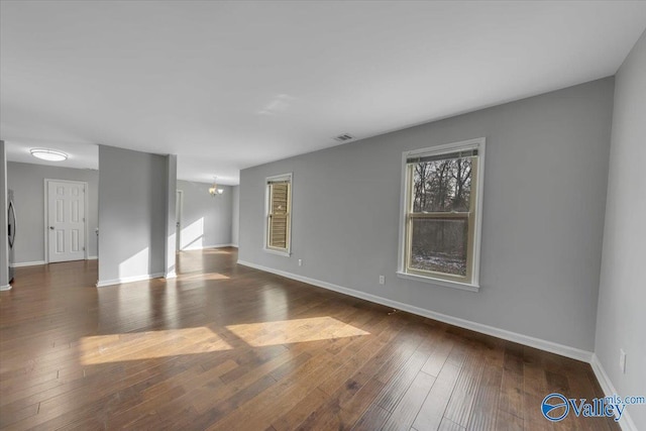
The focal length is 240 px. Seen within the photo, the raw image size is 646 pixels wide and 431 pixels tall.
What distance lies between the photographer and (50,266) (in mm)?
5383

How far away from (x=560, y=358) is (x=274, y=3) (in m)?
3.51

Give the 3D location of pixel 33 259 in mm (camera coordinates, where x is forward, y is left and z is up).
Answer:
(5547, 6585, -1011)

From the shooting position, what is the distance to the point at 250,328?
107 inches

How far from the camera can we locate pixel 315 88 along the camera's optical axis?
221 cm

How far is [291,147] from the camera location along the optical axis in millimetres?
4219

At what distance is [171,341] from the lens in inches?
95.3

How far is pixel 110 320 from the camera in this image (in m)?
2.85

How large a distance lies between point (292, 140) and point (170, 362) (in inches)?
121

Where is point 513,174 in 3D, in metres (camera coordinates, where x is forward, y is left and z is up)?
(2.46, -1.92, 0.42)

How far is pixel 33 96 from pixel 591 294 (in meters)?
5.47

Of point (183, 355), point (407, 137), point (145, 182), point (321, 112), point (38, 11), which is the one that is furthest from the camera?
point (145, 182)

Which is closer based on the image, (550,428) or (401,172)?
(550,428)

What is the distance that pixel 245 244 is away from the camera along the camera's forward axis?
6.00 meters

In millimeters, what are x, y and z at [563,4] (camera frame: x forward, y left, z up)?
(1331, -1315, 1153)

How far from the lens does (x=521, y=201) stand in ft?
7.94

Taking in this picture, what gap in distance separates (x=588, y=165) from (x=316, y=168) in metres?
3.36

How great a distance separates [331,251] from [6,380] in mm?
3479

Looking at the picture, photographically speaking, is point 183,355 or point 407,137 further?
point 407,137

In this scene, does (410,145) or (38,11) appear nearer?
(38,11)

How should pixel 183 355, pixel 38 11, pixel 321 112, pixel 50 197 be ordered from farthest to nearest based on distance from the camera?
1. pixel 50 197
2. pixel 321 112
3. pixel 183 355
4. pixel 38 11

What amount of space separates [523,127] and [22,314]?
19.7ft

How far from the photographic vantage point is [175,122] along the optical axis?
3.05 metres
